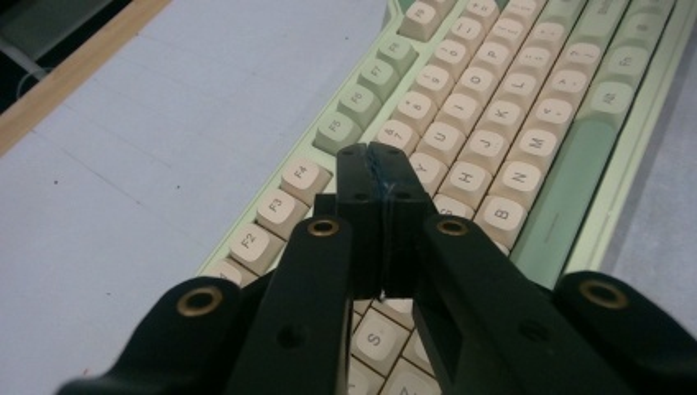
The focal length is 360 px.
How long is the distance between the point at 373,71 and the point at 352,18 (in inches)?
4.46

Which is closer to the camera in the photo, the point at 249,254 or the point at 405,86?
the point at 249,254

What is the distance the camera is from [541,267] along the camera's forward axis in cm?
13.0

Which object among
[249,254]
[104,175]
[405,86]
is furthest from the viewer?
[104,175]

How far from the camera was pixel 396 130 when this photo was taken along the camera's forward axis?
165 millimetres

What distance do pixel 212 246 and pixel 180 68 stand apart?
169 millimetres

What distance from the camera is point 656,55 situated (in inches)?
6.64

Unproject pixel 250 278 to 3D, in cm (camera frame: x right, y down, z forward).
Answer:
(-4.1, 3.4, 14.9)

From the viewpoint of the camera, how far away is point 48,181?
10.09 inches

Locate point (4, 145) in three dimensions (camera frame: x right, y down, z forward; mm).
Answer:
(-298, -45, 307)

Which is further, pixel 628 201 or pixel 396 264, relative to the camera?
pixel 628 201

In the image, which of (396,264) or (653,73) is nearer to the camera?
(396,264)

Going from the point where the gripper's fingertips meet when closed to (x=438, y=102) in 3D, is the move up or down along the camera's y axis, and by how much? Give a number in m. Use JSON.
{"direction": "up", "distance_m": 0.041}

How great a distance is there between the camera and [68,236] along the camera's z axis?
0.744ft

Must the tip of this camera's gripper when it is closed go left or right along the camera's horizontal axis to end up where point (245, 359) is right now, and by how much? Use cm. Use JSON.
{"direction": "left", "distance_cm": 1.9}

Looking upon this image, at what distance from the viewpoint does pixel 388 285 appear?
0.292 ft

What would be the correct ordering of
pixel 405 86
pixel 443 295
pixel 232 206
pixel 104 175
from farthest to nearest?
1. pixel 104 175
2. pixel 232 206
3. pixel 405 86
4. pixel 443 295

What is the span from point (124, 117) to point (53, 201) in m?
0.077

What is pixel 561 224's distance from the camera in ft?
0.444

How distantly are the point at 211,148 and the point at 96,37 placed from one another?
0.911ft

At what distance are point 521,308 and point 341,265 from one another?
0.031m

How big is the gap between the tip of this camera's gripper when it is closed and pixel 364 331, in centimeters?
5.8

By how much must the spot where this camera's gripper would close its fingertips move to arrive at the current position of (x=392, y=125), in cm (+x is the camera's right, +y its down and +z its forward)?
(1.5, -2.9, 5.9)

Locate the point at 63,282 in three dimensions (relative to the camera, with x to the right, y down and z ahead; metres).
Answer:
(-0.170, 0.050, 0.210)

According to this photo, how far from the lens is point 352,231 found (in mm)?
77

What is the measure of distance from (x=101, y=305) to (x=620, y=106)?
27.8cm

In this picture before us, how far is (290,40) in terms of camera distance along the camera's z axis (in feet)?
0.895
